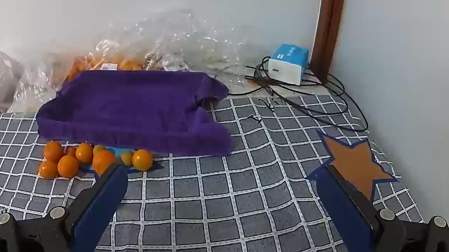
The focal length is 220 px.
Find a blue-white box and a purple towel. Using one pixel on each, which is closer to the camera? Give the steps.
Blue-white box: pixel (289, 62), depth ≈ 53.3 cm
Purple towel: pixel (154, 111), depth ≈ 43.5 cm
Depths: 43.5 < 53.3
Answer: purple towel
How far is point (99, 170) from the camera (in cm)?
29.0
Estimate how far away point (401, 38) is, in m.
0.349
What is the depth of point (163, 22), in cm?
57.5
